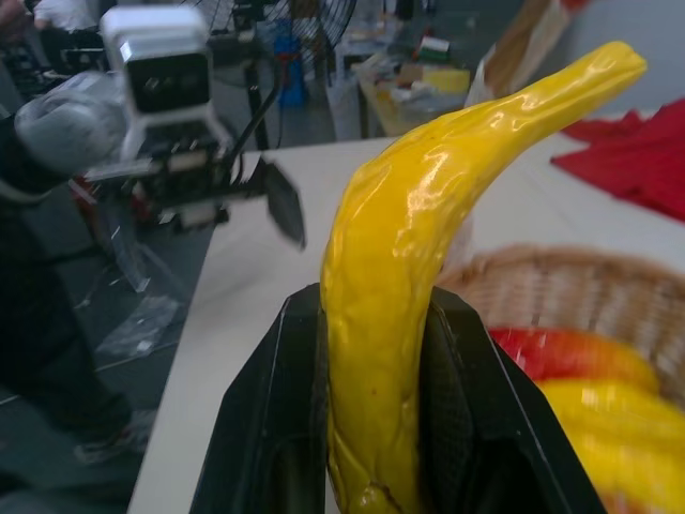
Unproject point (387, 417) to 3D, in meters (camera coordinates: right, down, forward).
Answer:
(0.008, 0.026, 0.068)

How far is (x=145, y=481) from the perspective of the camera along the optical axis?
24.4 cm

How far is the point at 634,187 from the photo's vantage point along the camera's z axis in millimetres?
465

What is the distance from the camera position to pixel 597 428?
194 mm

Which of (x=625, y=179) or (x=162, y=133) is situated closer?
(x=162, y=133)

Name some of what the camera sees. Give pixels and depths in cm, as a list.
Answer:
- curved yellow banana (401, 278): 6.9 cm

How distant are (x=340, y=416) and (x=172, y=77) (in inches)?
8.62

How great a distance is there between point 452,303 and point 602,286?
0.663 ft

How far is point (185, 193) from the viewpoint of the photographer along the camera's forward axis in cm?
25.8

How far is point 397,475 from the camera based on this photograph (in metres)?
0.07

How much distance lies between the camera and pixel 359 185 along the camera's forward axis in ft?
0.26

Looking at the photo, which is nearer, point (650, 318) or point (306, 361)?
point (306, 361)

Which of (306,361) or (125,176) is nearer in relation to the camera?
(306,361)

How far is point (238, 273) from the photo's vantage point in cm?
41.3

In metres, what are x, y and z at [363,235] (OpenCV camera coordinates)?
(0.004, -0.004, 0.072)

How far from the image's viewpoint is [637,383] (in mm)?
219
